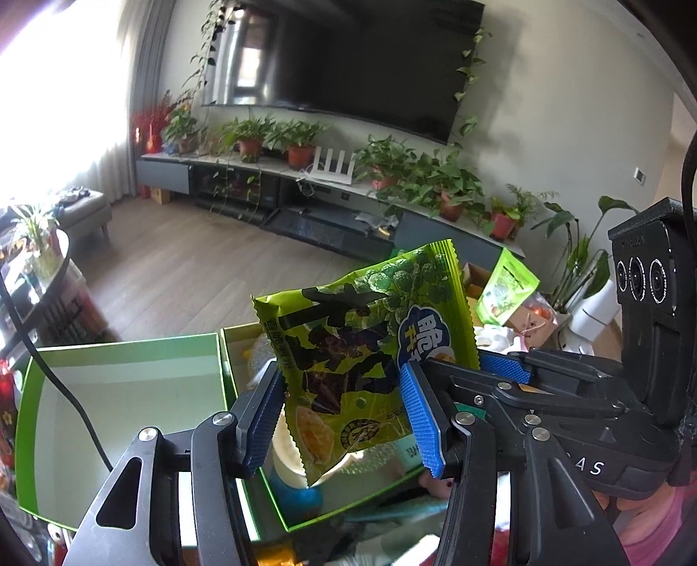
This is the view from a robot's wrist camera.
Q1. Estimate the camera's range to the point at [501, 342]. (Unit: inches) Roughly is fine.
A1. roughly 23in

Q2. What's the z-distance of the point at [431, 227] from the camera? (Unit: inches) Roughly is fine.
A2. roughly 49in

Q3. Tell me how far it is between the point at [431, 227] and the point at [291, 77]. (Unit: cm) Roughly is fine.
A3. roughly 118cm

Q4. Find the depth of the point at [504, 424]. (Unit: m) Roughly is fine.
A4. roughly 0.07m

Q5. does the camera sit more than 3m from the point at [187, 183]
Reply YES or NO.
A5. NO

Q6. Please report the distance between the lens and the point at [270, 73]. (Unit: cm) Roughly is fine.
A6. roughly 114cm

